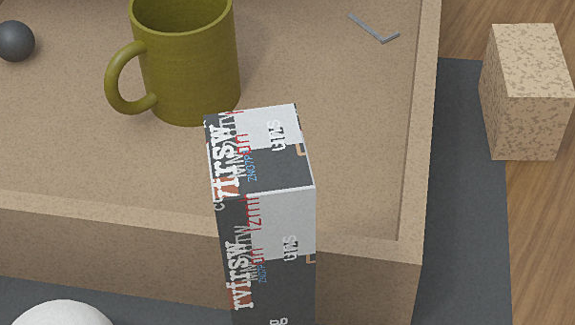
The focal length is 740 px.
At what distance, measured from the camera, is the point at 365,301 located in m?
0.418

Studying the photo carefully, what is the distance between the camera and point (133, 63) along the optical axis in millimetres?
609

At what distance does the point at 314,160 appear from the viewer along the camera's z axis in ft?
1.741

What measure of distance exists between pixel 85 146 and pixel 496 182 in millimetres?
296

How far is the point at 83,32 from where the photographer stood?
638 millimetres

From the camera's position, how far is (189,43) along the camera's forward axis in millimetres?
499

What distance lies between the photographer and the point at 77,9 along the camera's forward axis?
662mm

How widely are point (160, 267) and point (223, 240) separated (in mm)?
161

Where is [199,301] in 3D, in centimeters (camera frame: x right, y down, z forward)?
(-5.4, 8.5, 45.2)

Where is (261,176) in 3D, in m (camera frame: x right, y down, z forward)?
(-0.009, 0.005, 0.270)

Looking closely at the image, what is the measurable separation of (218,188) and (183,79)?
0.880ft

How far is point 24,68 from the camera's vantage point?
1.997ft

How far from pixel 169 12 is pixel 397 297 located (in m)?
0.284

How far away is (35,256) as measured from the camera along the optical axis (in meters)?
0.448
